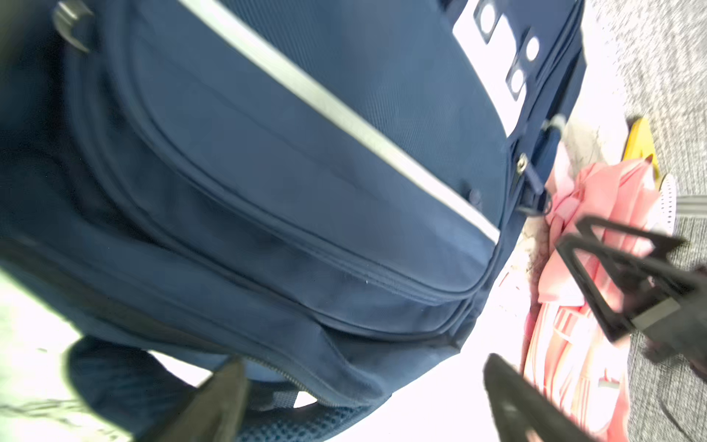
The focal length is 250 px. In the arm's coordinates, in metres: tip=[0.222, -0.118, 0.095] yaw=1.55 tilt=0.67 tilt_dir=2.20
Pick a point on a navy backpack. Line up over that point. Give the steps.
Navy backpack: at (273, 186)
Going straight down, the gripper lands at: (323, 327)
Error right in the picture ≈ -0.022 m
Error up in the picture ≈ 0.063 m
Picture right, in the arm's axes = (cos(yaw), sin(yaw)) = (cos(1.55), sin(1.55)) = (0.021, 1.000)
Picture up, in the arm's axes = (-sin(yaw), cos(yaw)) = (-1.000, 0.021)
Move = error right × picture right + error up × picture up = -0.022 × (0.021, 1.000) + 0.063 × (-1.000, 0.021) = (-0.063, -0.021) m
Goal = tip + move = (0.222, -0.118) + (-0.063, -0.021) = (0.159, -0.139) m
Distance to move = √((-0.063)² + (-0.021)²) = 0.066 m
Lined up before moving (within 0.02 m)? 0.066 ≥ 0.02, so no
